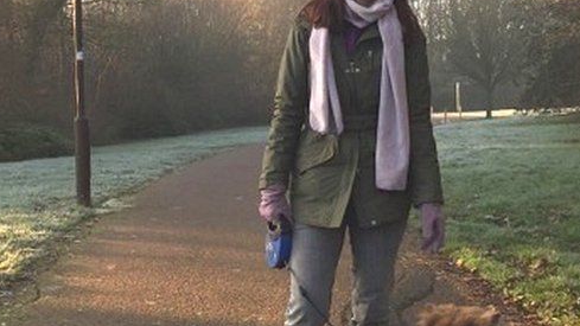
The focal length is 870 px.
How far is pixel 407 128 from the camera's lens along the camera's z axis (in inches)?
151

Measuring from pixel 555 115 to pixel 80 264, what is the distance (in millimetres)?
36745

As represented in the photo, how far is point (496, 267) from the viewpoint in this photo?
8448 millimetres

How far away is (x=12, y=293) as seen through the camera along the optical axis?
7.45 meters

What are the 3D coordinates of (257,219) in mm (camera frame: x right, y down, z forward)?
(-451, 800, 12260)

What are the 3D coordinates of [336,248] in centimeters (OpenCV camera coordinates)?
(21, 39, 398)

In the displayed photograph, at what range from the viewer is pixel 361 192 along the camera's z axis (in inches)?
152

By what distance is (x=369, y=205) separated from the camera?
387cm

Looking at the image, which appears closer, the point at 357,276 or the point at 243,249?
the point at 357,276

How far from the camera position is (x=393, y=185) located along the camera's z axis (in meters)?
3.81

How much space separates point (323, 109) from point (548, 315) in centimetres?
374

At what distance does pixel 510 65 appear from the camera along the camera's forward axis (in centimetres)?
5930

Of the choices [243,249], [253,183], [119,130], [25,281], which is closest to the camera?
[25,281]

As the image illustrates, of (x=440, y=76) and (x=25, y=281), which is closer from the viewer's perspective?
(x=25, y=281)

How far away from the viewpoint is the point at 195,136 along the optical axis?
39275 millimetres

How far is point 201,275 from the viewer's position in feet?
27.5

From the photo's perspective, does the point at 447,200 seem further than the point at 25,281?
Yes

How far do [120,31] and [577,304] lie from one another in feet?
104

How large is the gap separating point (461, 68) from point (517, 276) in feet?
177

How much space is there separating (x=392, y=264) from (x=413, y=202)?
30cm

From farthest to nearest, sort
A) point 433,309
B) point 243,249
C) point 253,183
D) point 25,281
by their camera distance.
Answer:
point 253,183 > point 243,249 > point 25,281 > point 433,309

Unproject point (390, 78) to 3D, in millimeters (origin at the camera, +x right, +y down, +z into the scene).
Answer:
(424, -354, 3786)

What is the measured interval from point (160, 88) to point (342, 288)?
33179 mm
